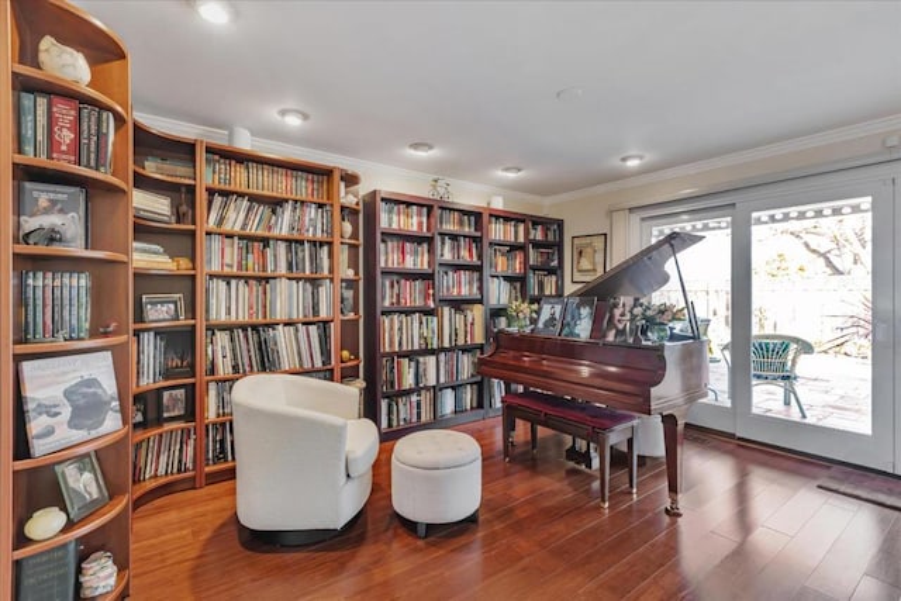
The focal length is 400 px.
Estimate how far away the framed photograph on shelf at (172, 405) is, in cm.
266.8
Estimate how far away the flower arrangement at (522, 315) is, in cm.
356.1
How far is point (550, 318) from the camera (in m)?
3.125
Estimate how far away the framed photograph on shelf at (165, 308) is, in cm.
260.2
